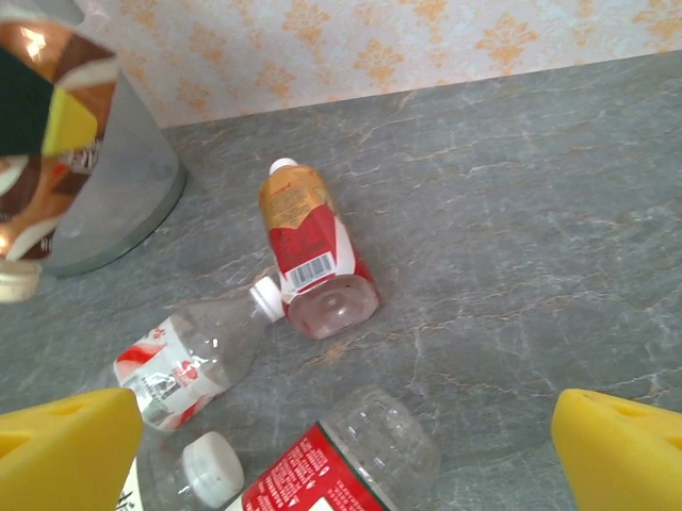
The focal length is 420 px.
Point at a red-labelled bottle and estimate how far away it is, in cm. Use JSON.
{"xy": [330, 295], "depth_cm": 28.3}
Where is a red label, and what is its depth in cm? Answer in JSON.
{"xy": [311, 478], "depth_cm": 19.9}
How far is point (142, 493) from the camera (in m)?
0.23
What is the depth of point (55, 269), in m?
0.47
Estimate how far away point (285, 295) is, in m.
0.28
